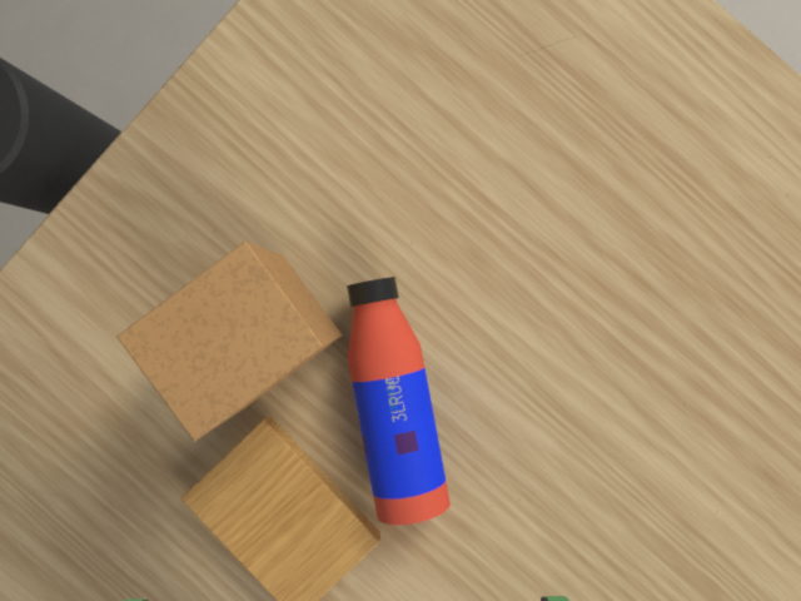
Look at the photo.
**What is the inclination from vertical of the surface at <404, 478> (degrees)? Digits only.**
88

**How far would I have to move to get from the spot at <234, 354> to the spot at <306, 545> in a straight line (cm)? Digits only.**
14.8

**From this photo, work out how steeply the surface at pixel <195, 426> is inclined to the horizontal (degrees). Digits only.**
0

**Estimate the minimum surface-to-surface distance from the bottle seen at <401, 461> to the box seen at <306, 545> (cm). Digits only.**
1.2

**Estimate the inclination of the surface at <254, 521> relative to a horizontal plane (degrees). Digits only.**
0

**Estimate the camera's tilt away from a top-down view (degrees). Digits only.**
0

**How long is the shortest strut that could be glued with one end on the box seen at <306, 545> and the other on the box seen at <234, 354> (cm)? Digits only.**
1.3

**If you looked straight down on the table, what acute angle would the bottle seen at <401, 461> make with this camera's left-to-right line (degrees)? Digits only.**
79

